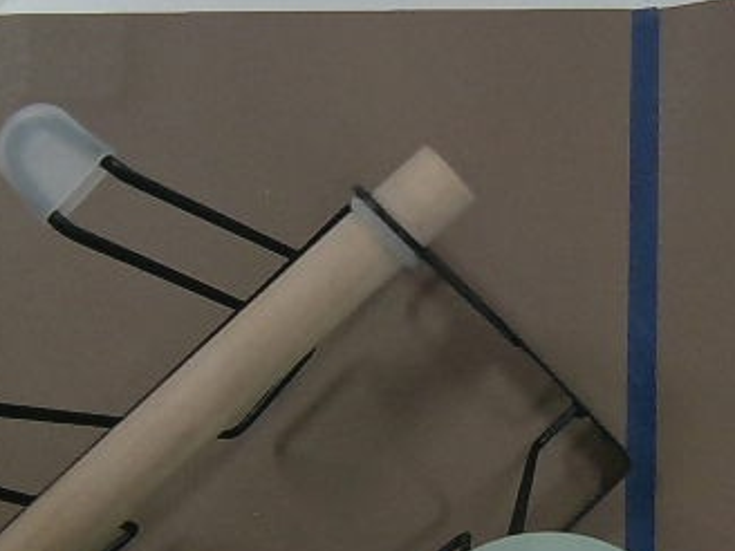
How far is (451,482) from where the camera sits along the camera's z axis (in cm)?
35.7

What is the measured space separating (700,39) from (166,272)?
0.21m

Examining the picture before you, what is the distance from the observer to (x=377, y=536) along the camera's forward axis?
0.36 m

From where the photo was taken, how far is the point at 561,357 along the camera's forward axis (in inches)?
14.05

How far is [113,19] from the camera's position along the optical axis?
1.360 ft

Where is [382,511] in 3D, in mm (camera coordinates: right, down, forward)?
(5, 82, 360)

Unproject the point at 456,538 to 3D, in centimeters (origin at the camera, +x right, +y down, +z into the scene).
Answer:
(3.0, 9.0, 35.1)

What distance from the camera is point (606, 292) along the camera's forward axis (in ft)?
1.17

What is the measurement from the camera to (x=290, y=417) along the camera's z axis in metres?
0.37

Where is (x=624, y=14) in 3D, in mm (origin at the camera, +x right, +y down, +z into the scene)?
(93, -95, 372)

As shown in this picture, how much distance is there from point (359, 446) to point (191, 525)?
65 millimetres

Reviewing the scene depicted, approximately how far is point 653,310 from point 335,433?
4.69 inches

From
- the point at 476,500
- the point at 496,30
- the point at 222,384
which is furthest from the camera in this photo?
the point at 496,30

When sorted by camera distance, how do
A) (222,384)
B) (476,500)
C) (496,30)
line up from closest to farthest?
(222,384)
(476,500)
(496,30)

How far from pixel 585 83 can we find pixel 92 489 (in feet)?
0.81

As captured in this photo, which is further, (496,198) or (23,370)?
(23,370)

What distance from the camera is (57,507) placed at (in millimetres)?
190

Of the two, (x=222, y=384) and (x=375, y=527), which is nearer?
(x=222, y=384)

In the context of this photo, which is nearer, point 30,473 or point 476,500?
point 476,500

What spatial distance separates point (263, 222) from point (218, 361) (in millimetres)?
204

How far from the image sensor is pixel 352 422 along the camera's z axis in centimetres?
36.8

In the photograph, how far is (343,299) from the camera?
189mm
